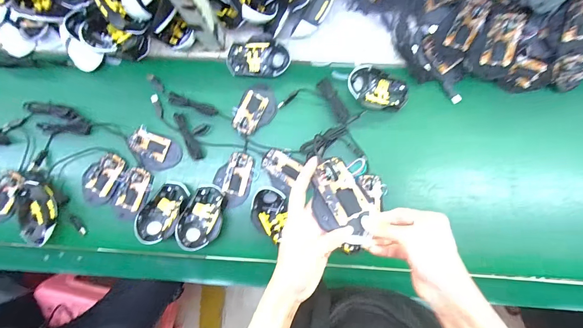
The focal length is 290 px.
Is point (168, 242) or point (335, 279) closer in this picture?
point (335, 279)

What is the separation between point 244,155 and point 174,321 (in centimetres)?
96.2

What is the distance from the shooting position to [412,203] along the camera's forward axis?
1.855ft

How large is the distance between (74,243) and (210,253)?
271mm

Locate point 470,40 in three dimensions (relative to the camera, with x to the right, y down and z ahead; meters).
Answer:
(0.323, -0.222, 0.520)

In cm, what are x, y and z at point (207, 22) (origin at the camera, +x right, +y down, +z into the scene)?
(-14.2, -23.9, 48.6)

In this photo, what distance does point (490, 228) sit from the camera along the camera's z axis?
1.839ft

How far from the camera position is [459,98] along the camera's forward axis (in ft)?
1.84

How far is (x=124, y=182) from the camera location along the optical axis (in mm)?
576

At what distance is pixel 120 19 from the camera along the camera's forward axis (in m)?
0.50

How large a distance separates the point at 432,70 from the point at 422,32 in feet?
0.26

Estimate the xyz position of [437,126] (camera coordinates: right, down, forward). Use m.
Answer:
(0.285, -0.073, 0.564)

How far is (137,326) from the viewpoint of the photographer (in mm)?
701

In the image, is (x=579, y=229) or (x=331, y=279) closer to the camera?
(x=331, y=279)

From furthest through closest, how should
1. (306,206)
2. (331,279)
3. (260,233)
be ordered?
(260,233) > (331,279) > (306,206)

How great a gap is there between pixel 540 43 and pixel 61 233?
0.96 m

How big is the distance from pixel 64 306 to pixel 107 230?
450mm

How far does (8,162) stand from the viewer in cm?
59.0

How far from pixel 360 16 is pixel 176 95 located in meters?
0.40

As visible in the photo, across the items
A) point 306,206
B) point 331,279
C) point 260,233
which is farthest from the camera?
point 260,233

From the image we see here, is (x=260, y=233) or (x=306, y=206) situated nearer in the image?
(x=306, y=206)

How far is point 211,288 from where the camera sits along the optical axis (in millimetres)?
1245

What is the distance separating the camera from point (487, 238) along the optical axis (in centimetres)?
55.9
